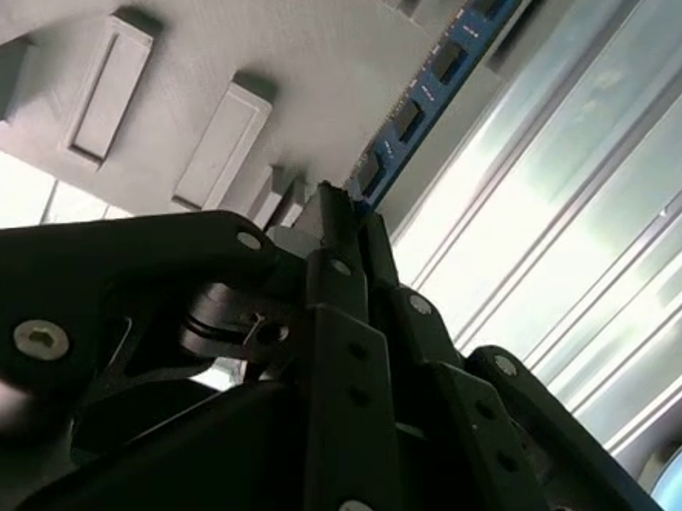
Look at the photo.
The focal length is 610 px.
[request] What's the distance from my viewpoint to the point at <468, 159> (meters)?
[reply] It's 0.258 m away.
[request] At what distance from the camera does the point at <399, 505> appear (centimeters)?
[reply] Maybe 7.0 cm.
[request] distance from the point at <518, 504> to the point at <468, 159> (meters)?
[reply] Close to 0.197 m.
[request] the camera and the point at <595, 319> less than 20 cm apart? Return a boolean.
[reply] False
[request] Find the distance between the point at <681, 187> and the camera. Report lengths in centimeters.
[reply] 27.2 cm.
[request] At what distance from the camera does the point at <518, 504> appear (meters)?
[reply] The point at <518, 504> sits about 0.077 m away.
